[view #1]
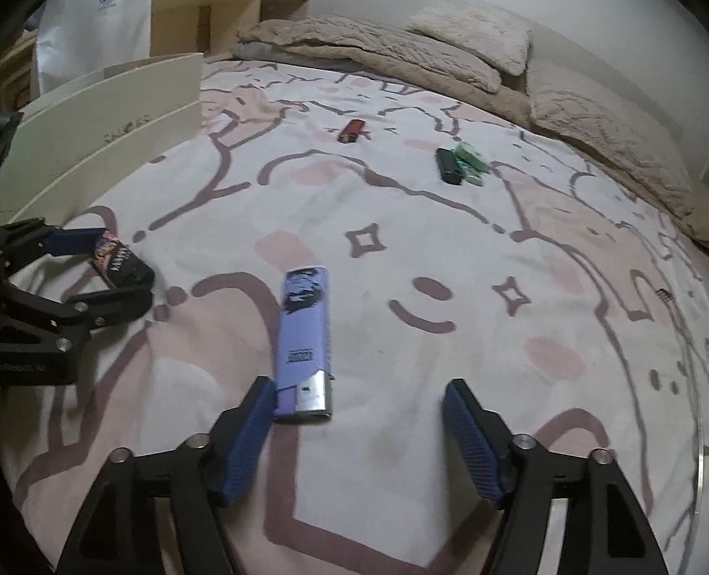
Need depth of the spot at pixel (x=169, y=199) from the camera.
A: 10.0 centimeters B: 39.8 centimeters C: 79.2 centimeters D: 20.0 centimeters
D
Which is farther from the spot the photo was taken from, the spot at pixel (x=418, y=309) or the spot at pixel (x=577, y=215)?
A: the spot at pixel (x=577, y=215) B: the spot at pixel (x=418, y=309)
A
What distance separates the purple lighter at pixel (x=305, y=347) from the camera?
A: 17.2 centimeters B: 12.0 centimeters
B
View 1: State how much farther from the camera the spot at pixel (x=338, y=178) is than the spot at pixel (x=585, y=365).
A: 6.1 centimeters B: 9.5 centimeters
B
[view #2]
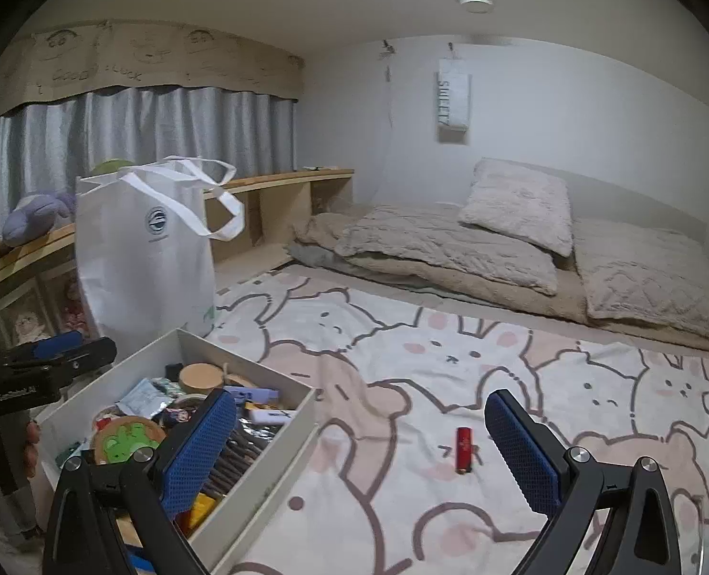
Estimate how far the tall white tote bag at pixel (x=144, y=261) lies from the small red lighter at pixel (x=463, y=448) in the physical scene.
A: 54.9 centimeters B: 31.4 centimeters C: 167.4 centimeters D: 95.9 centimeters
A
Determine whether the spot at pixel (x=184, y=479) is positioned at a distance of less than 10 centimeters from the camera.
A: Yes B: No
A
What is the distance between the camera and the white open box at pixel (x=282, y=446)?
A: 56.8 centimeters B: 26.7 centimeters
B
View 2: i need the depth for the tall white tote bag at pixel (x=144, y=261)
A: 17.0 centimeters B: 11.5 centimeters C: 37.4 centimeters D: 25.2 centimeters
C
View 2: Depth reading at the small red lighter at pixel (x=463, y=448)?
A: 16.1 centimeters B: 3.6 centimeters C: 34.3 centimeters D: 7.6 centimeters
C
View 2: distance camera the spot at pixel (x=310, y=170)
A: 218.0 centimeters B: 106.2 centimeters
B
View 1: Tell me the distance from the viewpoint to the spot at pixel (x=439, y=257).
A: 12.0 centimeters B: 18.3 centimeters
B
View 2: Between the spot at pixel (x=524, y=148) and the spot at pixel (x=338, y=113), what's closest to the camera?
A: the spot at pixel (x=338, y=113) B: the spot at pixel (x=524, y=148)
B
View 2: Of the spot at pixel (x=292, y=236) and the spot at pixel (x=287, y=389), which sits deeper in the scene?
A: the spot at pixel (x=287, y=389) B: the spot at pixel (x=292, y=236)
B
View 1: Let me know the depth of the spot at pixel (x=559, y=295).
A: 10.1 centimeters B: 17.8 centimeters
B
